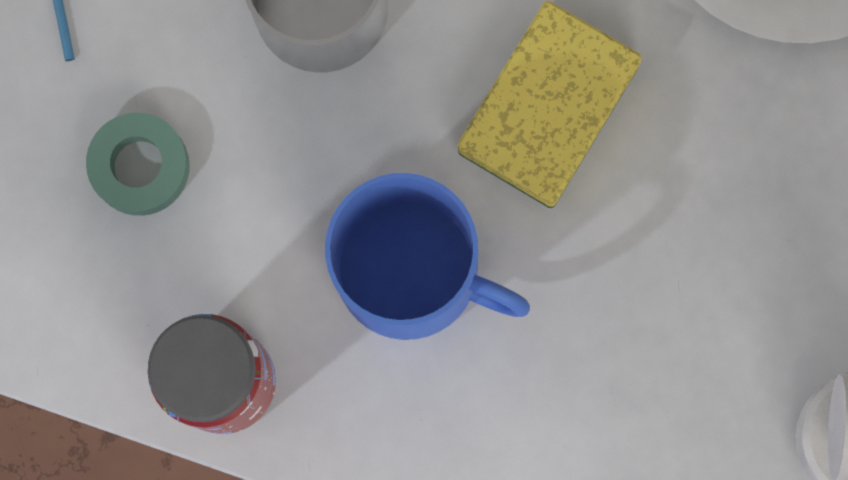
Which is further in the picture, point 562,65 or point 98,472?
point 98,472

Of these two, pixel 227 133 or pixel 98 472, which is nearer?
pixel 227 133

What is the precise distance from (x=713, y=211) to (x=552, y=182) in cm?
10.5

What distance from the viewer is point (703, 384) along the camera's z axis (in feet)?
4.458

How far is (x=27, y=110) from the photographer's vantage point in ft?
4.556

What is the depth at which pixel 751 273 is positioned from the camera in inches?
53.81

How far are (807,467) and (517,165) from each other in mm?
251

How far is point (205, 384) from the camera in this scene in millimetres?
1241

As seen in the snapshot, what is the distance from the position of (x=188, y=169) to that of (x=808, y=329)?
0.394 meters

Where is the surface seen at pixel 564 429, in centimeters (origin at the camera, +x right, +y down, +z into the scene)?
(8.6, 11.6, 135.7)

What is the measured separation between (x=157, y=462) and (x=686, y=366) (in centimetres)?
80.0

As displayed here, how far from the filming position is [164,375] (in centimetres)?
124.3

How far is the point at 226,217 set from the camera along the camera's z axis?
4.520ft

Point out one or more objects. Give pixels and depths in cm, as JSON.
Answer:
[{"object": "mug", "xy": [409, 258], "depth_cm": 136.8}, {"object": "sponge", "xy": [549, 104], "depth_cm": 135.4}]

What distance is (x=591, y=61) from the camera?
1.357 metres

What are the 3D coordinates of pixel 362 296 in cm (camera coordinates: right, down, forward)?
(-3.8, 3.5, 136.6)

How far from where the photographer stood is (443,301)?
136.4 centimetres
